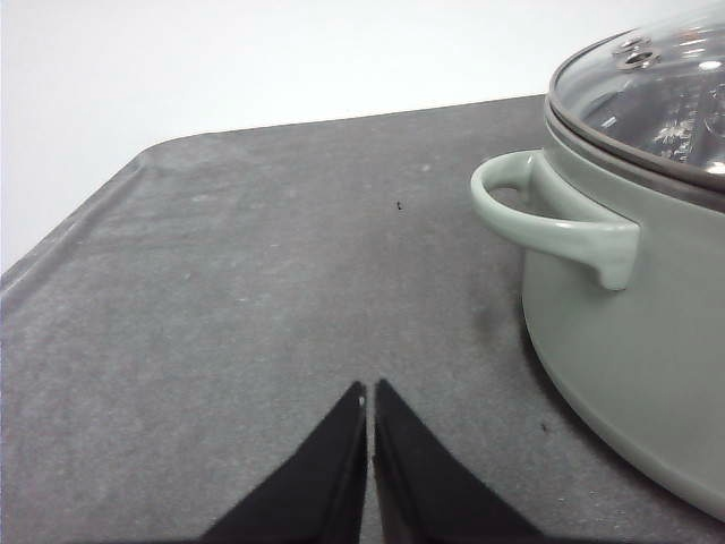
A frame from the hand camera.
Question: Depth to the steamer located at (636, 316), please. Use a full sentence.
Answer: The camera is separated from the steamer located at (636, 316) by 6.9 in.

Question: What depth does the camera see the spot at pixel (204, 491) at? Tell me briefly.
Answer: The spot at pixel (204, 491) sits 9.8 in from the camera.

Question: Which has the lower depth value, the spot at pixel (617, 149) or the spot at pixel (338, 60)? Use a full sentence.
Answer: Between the spot at pixel (617, 149) and the spot at pixel (338, 60), the one closer to the camera is the spot at pixel (617, 149).

